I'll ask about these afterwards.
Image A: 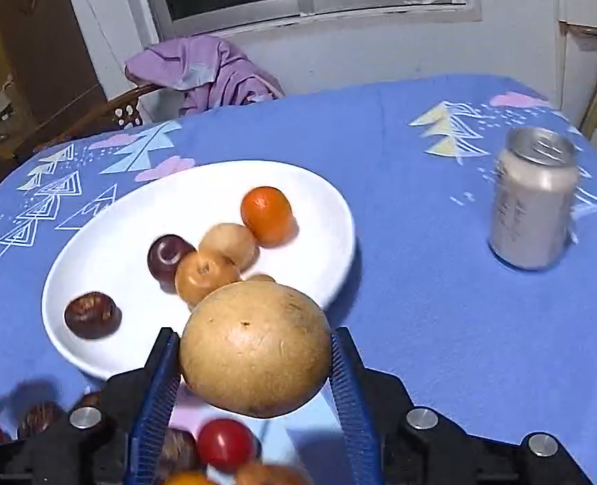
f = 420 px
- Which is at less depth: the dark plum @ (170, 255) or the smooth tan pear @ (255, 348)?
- the smooth tan pear
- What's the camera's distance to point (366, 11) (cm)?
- 123.2 centimetres
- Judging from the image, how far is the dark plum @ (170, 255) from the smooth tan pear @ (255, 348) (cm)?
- 21.4 centimetres
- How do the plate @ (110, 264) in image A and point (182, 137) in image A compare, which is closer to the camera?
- the plate @ (110, 264) in image A
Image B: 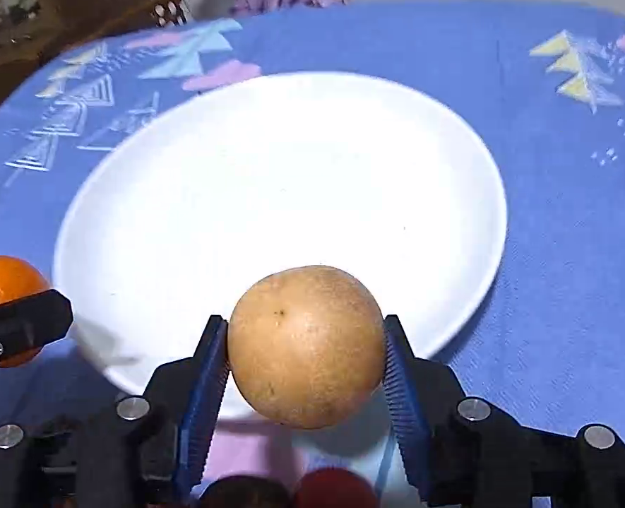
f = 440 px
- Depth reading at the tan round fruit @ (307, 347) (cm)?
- 10.1 centimetres
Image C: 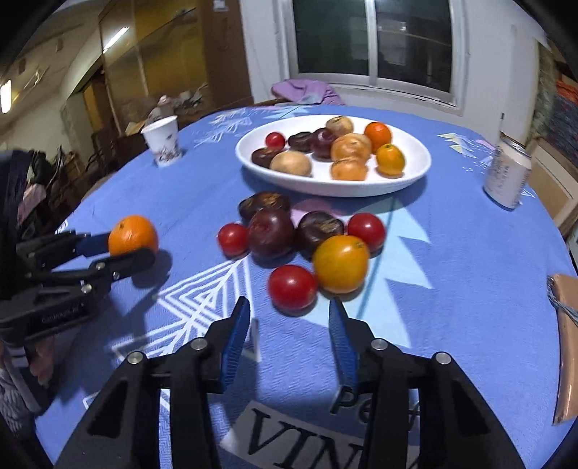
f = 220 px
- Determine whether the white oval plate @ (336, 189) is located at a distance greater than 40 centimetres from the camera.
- no
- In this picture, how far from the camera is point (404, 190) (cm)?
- 23.1 centimetres
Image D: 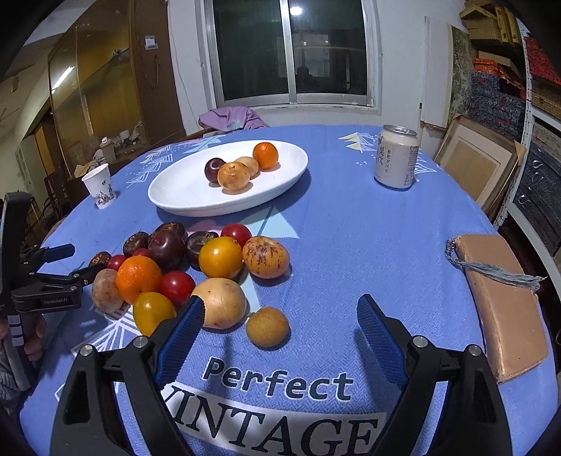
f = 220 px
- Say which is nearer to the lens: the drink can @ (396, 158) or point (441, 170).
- the drink can @ (396, 158)
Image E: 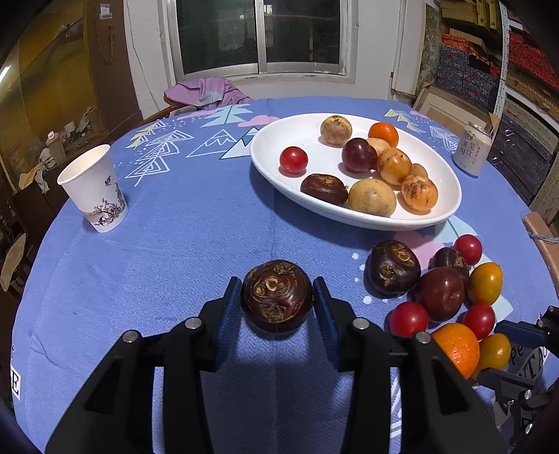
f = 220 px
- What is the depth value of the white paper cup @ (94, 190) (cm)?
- 15.6 centimetres
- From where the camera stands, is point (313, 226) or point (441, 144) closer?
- point (313, 226)
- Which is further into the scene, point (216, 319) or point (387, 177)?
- point (387, 177)
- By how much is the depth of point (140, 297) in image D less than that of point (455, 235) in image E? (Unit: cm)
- 3.4 centimetres
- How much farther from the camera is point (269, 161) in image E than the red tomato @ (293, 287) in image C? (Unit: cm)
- 10.0 centimetres
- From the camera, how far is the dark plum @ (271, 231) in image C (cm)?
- 15.4 centimetres
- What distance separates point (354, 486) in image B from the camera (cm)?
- 14.5 centimetres
